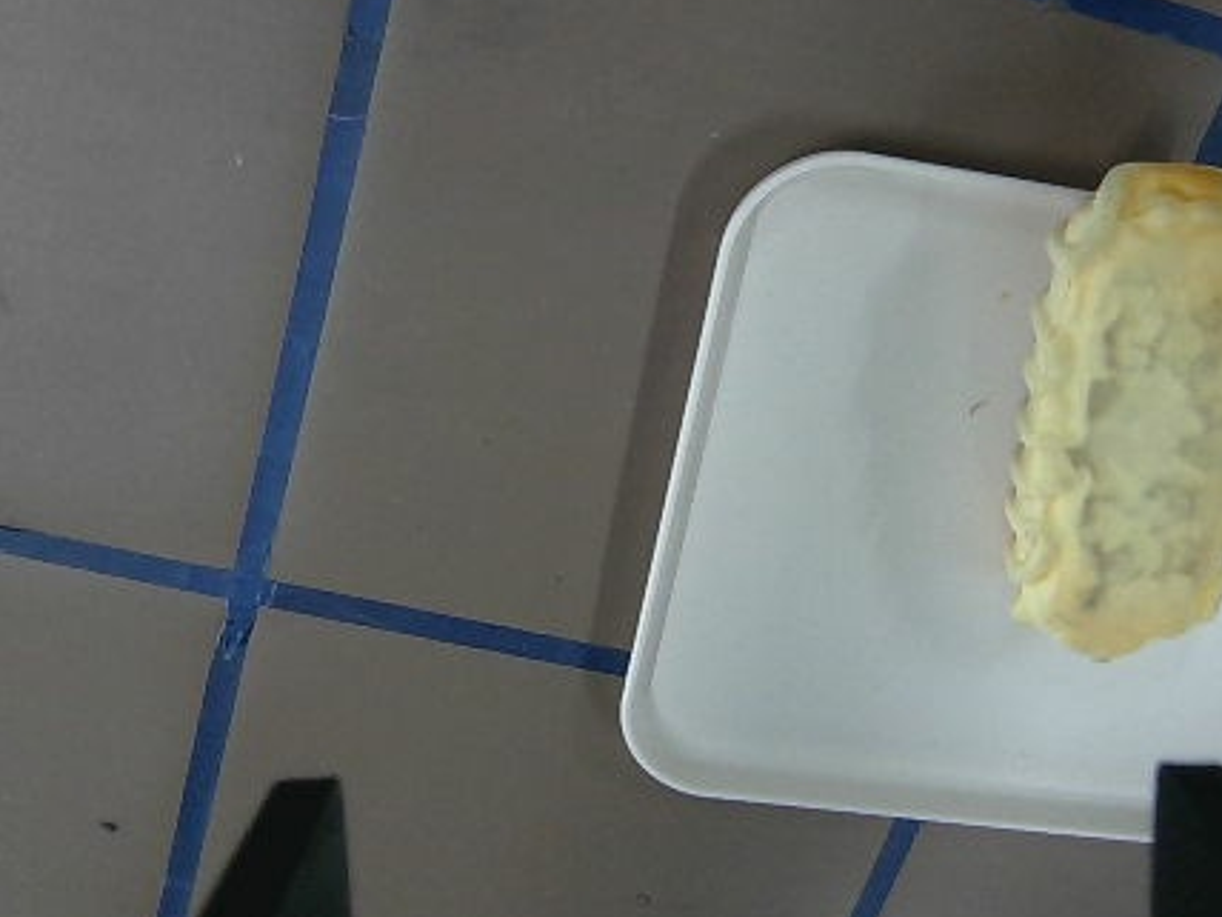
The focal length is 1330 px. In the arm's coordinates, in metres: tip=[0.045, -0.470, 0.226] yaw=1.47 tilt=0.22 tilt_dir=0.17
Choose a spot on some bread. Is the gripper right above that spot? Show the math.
Bread: at (1172, 307)
Spot straight below the gripper: (635, 266)
Offset right in the picture ≈ 0.134 m
Offset up in the picture ≈ -0.001 m
Picture right, in the arm's axes = (cos(yaw), sin(yaw)) = (cos(1.47), sin(1.47)) = (0.101, 0.995)
Picture up, in the arm's axes = (-sin(yaw), cos(yaw)) = (-0.995, 0.101)
Move = offset right × picture right + offset up × picture up = 0.134 × (0.101, 0.995) + (-0.001) × (-0.995, 0.101) = (0.015, 0.133) m
New position = tip + move = (0.045, -0.470) + (0.015, 0.133) = (0.060, -0.337) m
Length of the move = √(0.015² + 0.133²) = 0.134 m
Lined up (within 0.02 m)? 0.134 ≥ 0.02, so no
